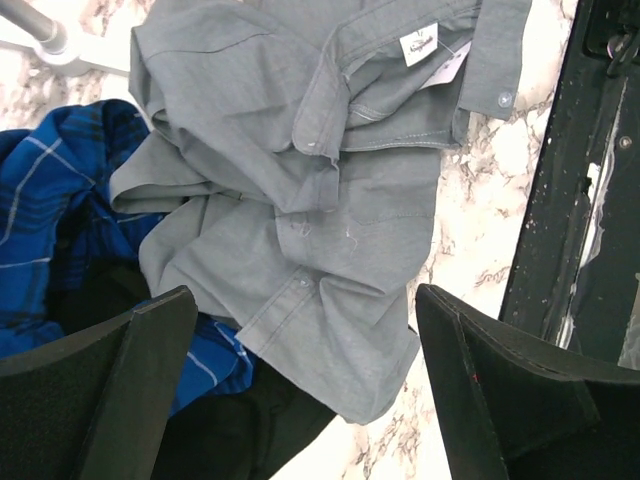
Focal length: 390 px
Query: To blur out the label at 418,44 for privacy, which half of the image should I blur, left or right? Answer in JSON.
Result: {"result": "right"}
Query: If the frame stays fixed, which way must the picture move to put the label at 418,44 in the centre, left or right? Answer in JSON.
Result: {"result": "left"}
